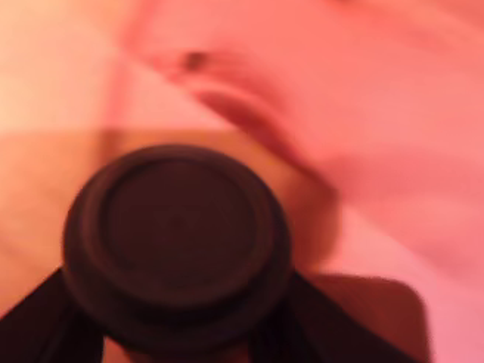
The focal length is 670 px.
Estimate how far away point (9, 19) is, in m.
0.173
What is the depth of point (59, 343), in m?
0.093
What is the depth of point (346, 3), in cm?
16.1
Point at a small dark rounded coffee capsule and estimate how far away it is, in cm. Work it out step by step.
Pixel: (177, 242)
Edges: (101, 325), (253, 172)
Span in the image = sqrt((253 - 101)^2 + (325 - 172)^2) = 216 px
Real span: about 2.8 cm
Distance = focal length * real span / span in the image = 670 * 2.8 / 216 = 8.7 cm
